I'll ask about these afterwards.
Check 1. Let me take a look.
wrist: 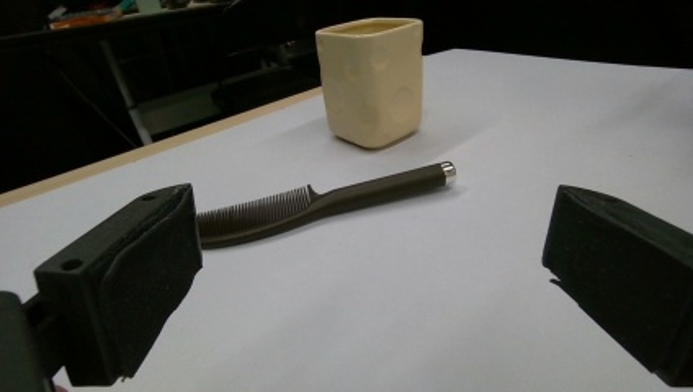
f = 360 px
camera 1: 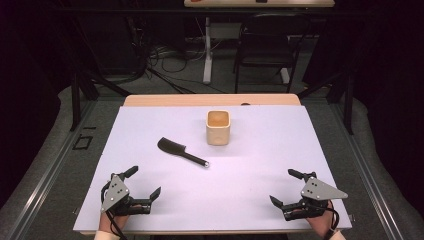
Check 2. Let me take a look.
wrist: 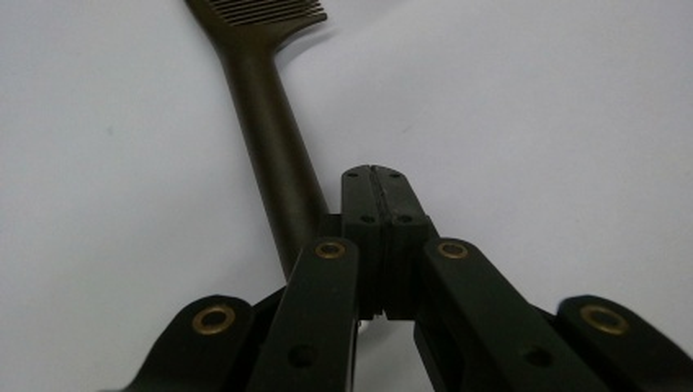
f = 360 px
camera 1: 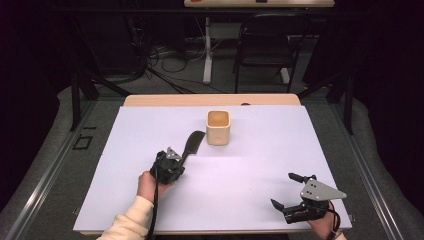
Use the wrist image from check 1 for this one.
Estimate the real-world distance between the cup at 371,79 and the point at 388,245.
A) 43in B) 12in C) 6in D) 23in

C)

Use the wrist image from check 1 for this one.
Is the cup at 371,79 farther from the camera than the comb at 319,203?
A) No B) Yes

B)

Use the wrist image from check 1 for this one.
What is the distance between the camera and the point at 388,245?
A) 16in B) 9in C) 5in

B)

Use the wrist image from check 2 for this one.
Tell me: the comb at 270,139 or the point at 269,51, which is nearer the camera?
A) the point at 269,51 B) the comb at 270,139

B)

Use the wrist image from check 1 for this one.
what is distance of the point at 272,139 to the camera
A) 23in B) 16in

B)

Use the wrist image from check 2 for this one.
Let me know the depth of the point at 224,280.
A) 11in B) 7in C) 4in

C)

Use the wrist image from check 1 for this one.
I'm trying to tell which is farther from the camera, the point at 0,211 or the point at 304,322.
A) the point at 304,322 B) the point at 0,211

B)

